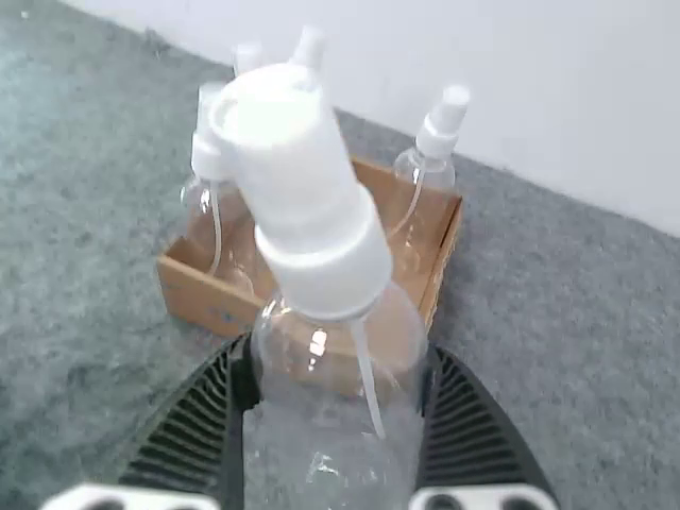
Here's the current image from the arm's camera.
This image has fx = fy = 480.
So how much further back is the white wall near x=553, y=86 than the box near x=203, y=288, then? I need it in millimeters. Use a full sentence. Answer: With the box near x=203, y=288 set to zero depth, the white wall near x=553, y=86 sits at 159 mm.
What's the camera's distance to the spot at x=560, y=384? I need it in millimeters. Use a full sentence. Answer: The spot at x=560, y=384 has a depth from the camera of 305 mm.
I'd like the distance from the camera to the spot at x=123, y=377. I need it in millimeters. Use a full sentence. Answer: Looking through the camera, the spot at x=123, y=377 is about 293 mm away.
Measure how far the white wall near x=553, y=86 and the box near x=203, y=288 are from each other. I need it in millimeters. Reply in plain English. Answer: Straight-line distance, the white wall near x=553, y=86 to the box near x=203, y=288: 362 mm.
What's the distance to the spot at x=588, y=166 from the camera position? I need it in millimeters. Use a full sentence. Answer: The spot at x=588, y=166 appears at a camera distance of 477 mm.
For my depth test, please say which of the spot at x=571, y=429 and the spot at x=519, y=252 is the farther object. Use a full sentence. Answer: As for the spot at x=571, y=429 and the spot at x=519, y=252, the farther away is the spot at x=519, y=252.
